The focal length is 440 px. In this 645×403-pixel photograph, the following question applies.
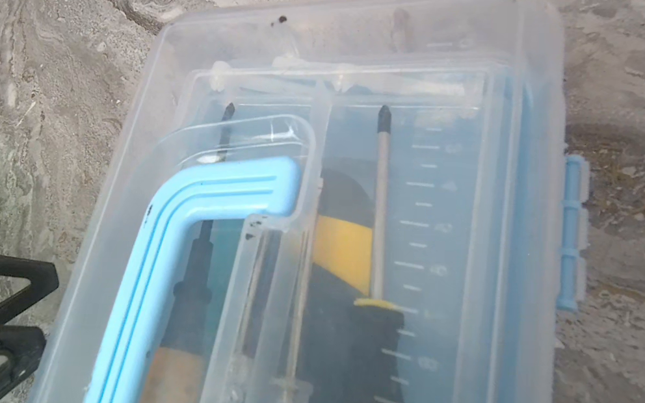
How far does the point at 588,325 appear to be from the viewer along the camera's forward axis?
0.722ft

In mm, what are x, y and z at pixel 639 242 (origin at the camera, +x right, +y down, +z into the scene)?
(131, 16, 227)

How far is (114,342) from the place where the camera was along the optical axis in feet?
0.446

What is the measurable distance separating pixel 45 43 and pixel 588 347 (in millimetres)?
475

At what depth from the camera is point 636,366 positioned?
212 mm

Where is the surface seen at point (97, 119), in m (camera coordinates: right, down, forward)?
(-0.190, -0.065, 0.334)

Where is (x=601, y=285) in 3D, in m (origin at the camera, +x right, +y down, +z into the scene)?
(0.115, 0.033, 0.224)

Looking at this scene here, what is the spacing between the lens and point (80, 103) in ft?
1.133

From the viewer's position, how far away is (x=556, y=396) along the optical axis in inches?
8.38

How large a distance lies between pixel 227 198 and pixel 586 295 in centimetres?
16.9

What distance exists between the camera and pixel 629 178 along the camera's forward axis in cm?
23.7

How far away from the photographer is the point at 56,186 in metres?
0.320

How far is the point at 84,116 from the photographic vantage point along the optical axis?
0.339 meters

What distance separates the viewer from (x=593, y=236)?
0.231 meters
